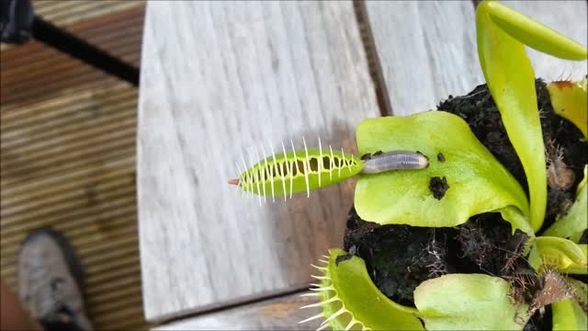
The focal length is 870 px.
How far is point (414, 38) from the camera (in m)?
0.263
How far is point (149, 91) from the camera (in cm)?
27.1
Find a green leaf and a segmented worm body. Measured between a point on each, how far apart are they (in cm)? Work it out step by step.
Green leaf: pixel (457, 172), depth ~ 19.0 cm
Segmented worm body: pixel (395, 162), depth ~ 18.5 cm
Difference in the image plane ~ 1.4 cm
Depth difference = 19.0 - 18.5 = 0.5 cm
Distance = sqrt(difference in the image plane**2 + depth difference**2) = sqrt(1.4**2 + 0.5**2) = 1.5 cm
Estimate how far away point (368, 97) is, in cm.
26.5
